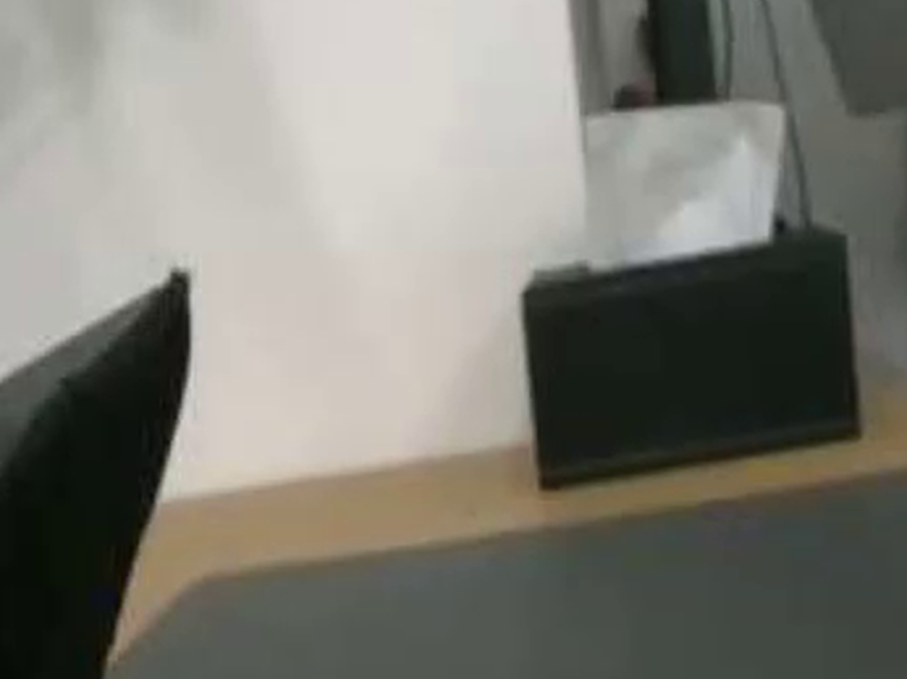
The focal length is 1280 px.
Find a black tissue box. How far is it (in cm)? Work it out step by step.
Pixel: (698, 360)
Opposite edges: (531, 383), (849, 330)
Size in pixels = sqrt((849 - 531)**2 + (383 - 330)**2) = 322 px
True size ~ 19.3 cm
Depth = focal length * true size / size in pixels = 1280 * 19.3 / 322 = 76.7 cm
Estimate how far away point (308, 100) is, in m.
0.94
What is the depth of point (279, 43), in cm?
93.8
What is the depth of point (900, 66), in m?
2.13
